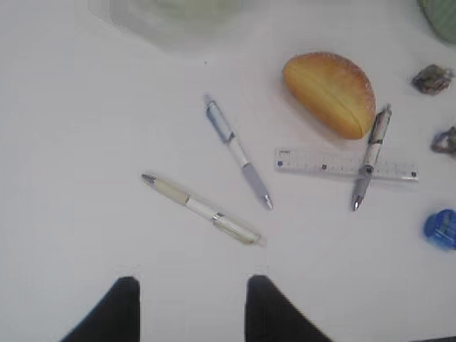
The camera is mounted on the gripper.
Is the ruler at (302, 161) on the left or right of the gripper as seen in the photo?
With the gripper as reference, the ruler at (302, 161) sits to the right.
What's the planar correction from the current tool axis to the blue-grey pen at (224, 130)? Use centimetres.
Aligning the claw with the blue-grey pen at (224, 130) in the gripper frame takes 3.9 cm right and 3.3 cm down.
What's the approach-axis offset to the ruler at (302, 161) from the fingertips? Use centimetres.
Along where the gripper points, the separation between its tips and the ruler at (302, 161) is 36.5 cm.
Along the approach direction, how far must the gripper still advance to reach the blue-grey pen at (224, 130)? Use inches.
Only counting the approach direction, the blue-grey pen at (224, 130) is forward of the fingertip plane by 14.5 in.
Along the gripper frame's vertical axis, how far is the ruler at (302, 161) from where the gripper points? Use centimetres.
The TCP, moving up or down in the gripper's own frame to center on the ruler at (302, 161), needs to go 6.7 cm down.
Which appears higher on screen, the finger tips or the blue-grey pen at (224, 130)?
In the photo, the blue-grey pen at (224, 130) appears higher than the finger tips.
